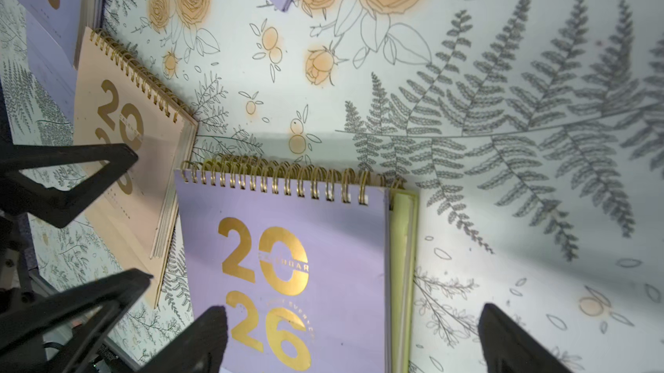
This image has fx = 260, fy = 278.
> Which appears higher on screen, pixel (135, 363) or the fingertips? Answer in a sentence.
The fingertips are higher in the frame.
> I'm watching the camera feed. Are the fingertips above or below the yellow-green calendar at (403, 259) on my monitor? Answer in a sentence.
The fingertips appear below the yellow-green calendar at (403, 259) in the shot.
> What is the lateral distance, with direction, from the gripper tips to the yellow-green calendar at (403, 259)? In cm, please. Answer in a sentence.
The sideways correction needed to align the end effector with the yellow-green calendar at (403, 259) is 2.4 cm right.
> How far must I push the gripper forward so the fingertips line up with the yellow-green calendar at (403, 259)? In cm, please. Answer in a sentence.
The forward distance from the fingertips along the gripper's axis to the yellow-green calendar at (403, 259) is 2.9 cm.
